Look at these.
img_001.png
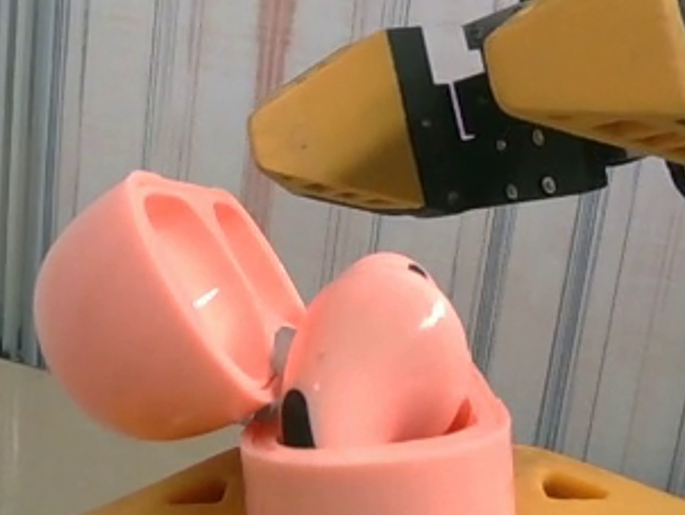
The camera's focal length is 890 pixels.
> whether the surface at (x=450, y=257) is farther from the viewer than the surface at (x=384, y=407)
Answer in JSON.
{"answer": true}
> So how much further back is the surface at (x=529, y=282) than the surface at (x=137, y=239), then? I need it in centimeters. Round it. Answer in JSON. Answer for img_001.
{"answer_cm": 70}
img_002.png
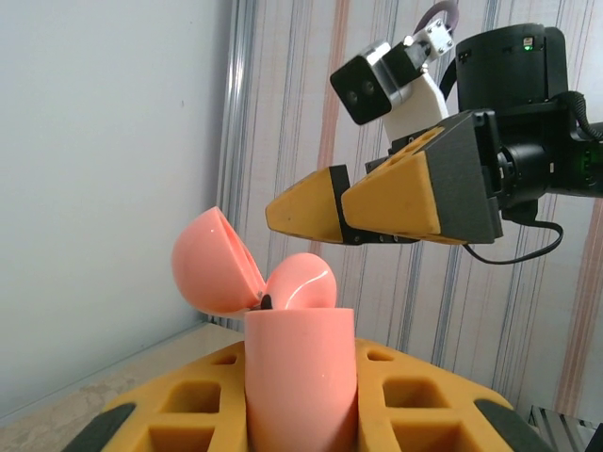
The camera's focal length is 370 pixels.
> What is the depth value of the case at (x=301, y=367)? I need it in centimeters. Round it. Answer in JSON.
{"answer_cm": 6}
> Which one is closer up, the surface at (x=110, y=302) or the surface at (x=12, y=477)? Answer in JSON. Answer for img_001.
{"answer": "surface at (x=110, y=302)"}
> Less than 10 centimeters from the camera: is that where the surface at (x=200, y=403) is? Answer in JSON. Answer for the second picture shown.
{"answer": true}
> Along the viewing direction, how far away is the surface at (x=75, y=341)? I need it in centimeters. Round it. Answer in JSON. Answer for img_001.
{"answer_cm": 7}
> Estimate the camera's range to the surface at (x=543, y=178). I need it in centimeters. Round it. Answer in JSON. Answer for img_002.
{"answer_cm": 25}
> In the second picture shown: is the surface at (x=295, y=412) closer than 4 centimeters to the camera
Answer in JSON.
{"answer": false}
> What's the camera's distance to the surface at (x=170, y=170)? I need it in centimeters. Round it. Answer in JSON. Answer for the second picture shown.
{"answer_cm": 84}
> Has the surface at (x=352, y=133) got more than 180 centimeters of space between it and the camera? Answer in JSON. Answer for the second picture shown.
{"answer": false}
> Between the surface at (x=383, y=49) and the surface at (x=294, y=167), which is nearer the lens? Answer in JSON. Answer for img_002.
{"answer": "surface at (x=383, y=49)"}
